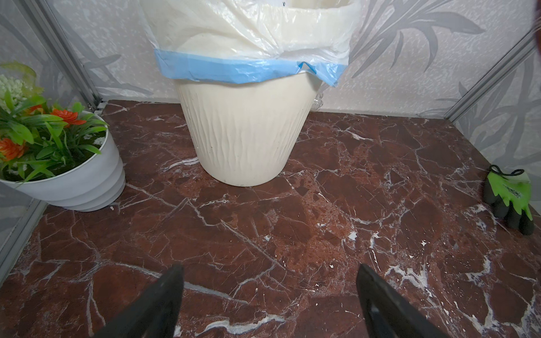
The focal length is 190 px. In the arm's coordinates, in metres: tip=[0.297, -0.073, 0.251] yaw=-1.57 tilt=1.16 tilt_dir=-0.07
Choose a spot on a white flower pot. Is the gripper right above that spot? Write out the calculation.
White flower pot: pixel (73, 187)
Spot straight below the gripper: (240, 316)
Gap right in the picture ~ -0.242 m
Gap up in the picture ~ 0.127 m
Picture right, in the arm's axes = (cos(yaw), sin(yaw)) = (cos(-1.57), sin(-1.57)) = (0.001, -1.000)
Picture up, in the arm's axes = (-sin(yaw), cos(yaw)) = (1.000, 0.001)
Move = gap right * picture right + gap up * picture up = -0.242 * (0.001, -1.000) + 0.127 * (1.000, 0.001) = (0.127, 0.242) m
New position = tip + move = (0.297, -0.073) + (0.127, 0.242) = (0.424, 0.169) m
Length of the move = sqrt(0.127**2 + 0.242**2) = 0.273 m
Lined up (within 0.02 m)? 0.273 >= 0.02, so no
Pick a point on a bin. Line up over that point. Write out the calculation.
Bin: pixel (242, 140)
Spot straight below the gripper: (240, 316)
Gap right in the picture ~ -0.021 m
Gap up in the picture ~ 0.190 m
Picture right, in the arm's axes = (cos(yaw), sin(yaw)) = (cos(-1.57), sin(-1.57)) = (0.001, -1.000)
Picture up, in the arm's axes = (-sin(yaw), cos(yaw)) = (1.000, 0.001)
Move = gap right * picture right + gap up * picture up = -0.021 * (0.001, -1.000) + 0.190 * (1.000, 0.001) = (0.190, 0.021) m
New position = tip + move = (0.297, -0.073) + (0.190, 0.021) = (0.487, -0.052) m
Length of the move = sqrt(0.190**2 + 0.021**2) = 0.191 m
Lined up to begin with (within 0.02 m)? 0.191 >= 0.02, so no
